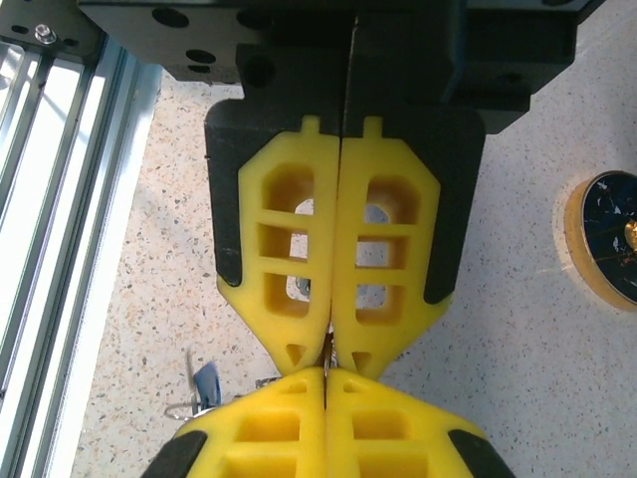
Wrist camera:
**Question:** Depth reading at the surface at (170, 328), in cm? A rough figure will do.
**Answer:** 28 centimetres.

**Question:** What's nearer the camera in this picture, the surface at (616, 396) or the surface at (415, 266)?
**Answer:** The surface at (415, 266).

**Question:** does the surface at (446, 351) sit further than 20 centimetres away from the lens
True or false?
**Answer:** True.

**Question:** What is the distance between the camera and the surface at (486, 228), in cm? A rough figure will do.
**Answer:** 38 centimetres.

**Question:** Please tell me the depth of the surface at (552, 280) as seen from the camera. [cm] A rough figure will do.
**Answer:** 39 centimetres.

**Question:** Along the viewing direction, how far away is the surface at (185, 290), in cm? A rough figure will do.
**Answer:** 29 centimetres.

